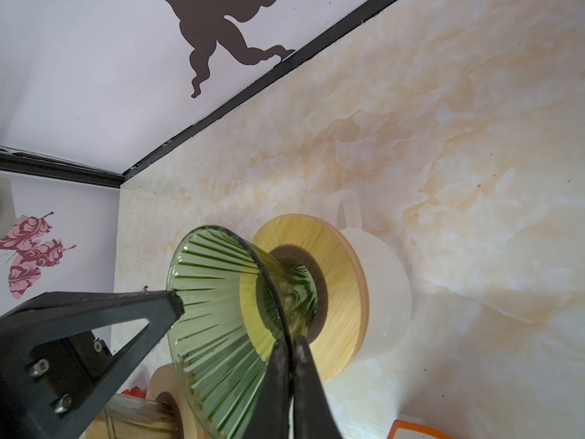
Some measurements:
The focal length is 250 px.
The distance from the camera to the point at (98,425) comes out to 17 cm.
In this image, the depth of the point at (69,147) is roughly 57 cm.
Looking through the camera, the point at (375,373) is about 23 cm away.
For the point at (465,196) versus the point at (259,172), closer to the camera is the point at (465,196).
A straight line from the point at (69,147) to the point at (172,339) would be 65 cm long.
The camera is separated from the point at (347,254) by 14 cm.
